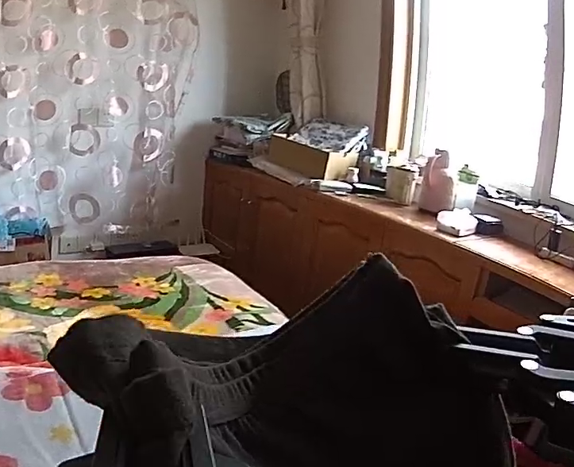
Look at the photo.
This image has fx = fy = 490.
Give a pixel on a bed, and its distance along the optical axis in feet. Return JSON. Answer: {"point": [8, 444], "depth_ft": 1.0}
